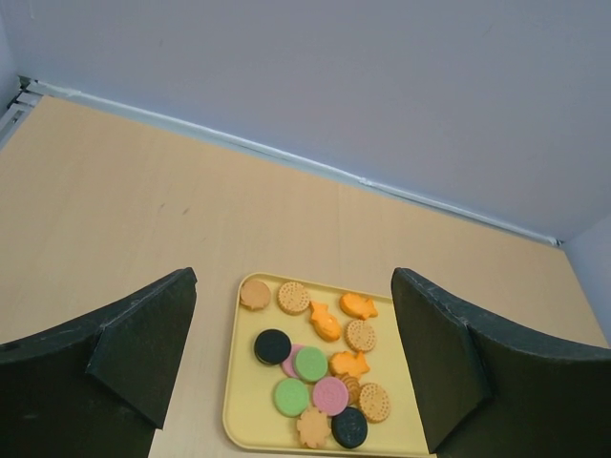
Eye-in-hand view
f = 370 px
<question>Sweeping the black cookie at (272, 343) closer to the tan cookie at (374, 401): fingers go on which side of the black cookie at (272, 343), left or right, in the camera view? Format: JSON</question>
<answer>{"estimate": "left"}</answer>
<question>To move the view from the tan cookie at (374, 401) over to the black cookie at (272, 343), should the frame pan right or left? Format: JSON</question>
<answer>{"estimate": "left"}</answer>
